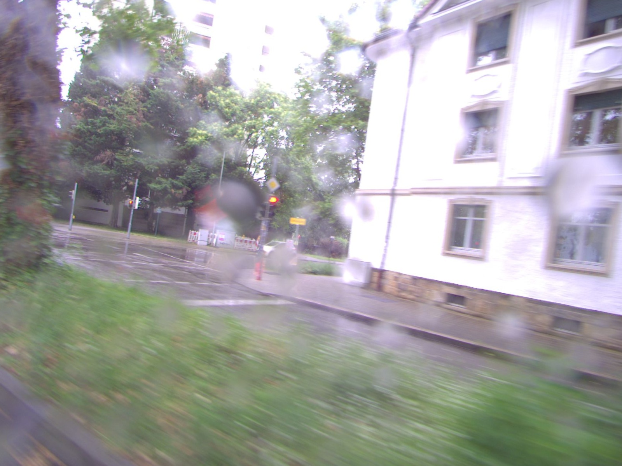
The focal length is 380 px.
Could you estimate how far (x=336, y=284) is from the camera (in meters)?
15.7

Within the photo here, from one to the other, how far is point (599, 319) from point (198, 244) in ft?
97.6

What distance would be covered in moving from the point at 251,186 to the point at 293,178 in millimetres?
4117

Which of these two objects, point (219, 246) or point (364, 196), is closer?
point (364, 196)

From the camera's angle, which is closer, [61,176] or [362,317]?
[61,176]

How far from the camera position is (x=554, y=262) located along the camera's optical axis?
10265mm

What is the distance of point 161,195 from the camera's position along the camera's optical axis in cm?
3441

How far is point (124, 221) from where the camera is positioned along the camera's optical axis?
4881cm

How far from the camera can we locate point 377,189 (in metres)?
15.4

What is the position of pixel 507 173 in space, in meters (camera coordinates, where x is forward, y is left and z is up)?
(11.37, -5.90, 1.70)

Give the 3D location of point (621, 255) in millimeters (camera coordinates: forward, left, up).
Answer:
(9061, -7546, -531)

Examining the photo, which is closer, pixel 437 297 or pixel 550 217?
pixel 550 217

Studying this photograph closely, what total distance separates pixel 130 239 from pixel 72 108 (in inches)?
1004

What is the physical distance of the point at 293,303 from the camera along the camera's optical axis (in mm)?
10643

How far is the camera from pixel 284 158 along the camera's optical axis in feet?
122

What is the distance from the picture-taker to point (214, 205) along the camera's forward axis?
3883cm

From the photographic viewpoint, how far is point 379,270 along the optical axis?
1493cm

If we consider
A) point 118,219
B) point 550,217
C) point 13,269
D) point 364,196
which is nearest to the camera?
point 13,269

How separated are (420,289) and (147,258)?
11046 millimetres

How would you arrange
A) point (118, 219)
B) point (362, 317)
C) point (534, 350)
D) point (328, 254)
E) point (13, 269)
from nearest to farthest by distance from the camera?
point (13, 269), point (534, 350), point (362, 317), point (118, 219), point (328, 254)

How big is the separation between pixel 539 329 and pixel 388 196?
704 cm

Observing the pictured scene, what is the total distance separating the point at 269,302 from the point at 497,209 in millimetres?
7292

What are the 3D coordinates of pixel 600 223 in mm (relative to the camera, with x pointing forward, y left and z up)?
(9942, -7680, 232)
